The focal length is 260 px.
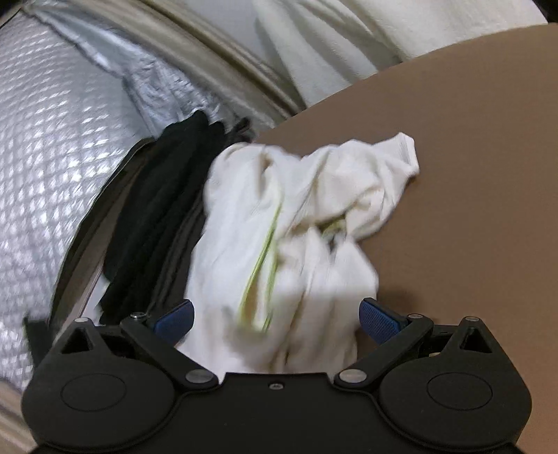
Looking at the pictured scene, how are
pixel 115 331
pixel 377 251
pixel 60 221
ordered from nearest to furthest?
1. pixel 115 331
2. pixel 377 251
3. pixel 60 221

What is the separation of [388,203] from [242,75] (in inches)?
47.02

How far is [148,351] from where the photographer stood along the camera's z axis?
0.212 feet

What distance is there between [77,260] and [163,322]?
0.977 meters

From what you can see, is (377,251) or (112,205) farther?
(112,205)

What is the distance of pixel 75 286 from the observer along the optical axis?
0.777 metres

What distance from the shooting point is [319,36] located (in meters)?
0.574

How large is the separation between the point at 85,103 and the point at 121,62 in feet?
1.002

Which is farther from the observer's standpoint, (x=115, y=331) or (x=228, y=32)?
(x=228, y=32)

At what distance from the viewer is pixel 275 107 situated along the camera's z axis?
3.708 ft

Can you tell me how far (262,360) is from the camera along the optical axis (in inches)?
6.36

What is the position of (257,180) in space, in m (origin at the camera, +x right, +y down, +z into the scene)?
(-0.014, -0.049, 0.202)

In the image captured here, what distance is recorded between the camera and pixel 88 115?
0.735 meters

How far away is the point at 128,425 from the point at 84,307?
1062mm

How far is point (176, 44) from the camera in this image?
86.8 cm

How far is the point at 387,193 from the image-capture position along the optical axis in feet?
0.581

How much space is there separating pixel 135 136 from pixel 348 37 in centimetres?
80.6

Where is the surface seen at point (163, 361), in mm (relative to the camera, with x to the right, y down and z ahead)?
(-30, 33, 61)

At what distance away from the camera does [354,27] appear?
479mm

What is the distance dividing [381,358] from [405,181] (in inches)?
6.13

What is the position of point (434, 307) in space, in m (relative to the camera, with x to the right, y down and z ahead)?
(0.088, 0.036, 0.120)

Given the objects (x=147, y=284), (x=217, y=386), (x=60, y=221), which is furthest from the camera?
(x=60, y=221)

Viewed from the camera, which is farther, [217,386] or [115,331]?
[115,331]
